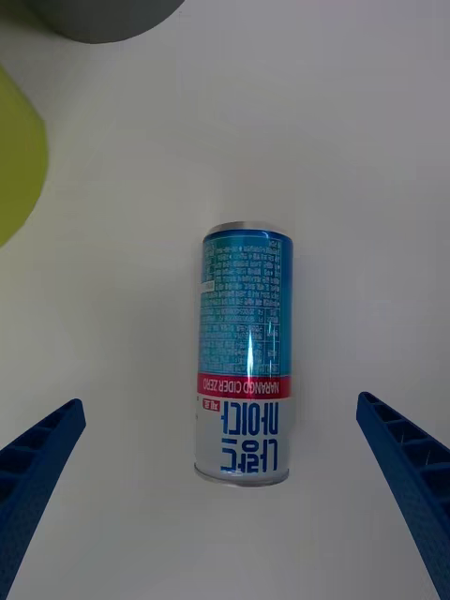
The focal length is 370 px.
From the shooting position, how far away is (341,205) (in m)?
0.234

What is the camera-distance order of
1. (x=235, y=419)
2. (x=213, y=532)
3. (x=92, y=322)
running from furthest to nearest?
(x=92, y=322)
(x=213, y=532)
(x=235, y=419)

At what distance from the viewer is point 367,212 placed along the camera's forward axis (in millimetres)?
230

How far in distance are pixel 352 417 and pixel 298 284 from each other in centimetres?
8.5

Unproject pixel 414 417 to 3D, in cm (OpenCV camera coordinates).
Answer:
(10.8, 6.5, 20.7)

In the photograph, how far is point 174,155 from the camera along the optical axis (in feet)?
0.846

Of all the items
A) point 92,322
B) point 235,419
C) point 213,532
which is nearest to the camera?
point 235,419

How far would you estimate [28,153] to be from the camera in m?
0.251

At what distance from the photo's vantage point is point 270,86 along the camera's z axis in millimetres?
255

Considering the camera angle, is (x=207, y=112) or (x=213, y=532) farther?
(x=207, y=112)

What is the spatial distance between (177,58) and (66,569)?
35.5cm

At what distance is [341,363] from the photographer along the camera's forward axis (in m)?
0.219

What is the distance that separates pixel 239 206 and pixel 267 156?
0.040 metres

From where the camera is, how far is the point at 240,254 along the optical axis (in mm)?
190

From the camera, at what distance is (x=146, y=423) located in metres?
0.234

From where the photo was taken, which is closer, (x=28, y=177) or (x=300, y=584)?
(x=300, y=584)

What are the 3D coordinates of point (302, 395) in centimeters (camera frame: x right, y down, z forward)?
(4.7, 5.6, 22.0)

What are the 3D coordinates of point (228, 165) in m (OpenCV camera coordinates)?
(0.003, -0.093, 0.251)

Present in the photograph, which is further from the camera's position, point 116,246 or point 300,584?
point 116,246

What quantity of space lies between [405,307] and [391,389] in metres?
0.049

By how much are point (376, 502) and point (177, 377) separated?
135 millimetres

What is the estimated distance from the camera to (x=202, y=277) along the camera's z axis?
20.5 cm

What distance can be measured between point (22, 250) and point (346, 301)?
228 millimetres
